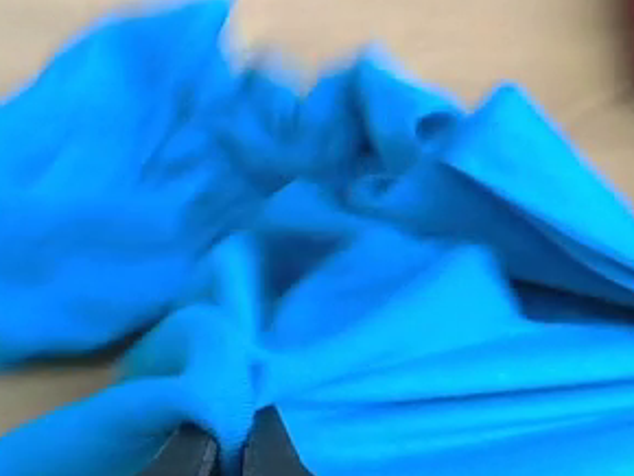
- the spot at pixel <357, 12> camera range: 502mm
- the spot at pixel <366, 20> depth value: 504mm
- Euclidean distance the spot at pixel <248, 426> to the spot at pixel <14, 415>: 239mm
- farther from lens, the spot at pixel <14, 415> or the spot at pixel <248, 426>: the spot at pixel <14, 415>
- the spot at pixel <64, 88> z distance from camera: 359mm
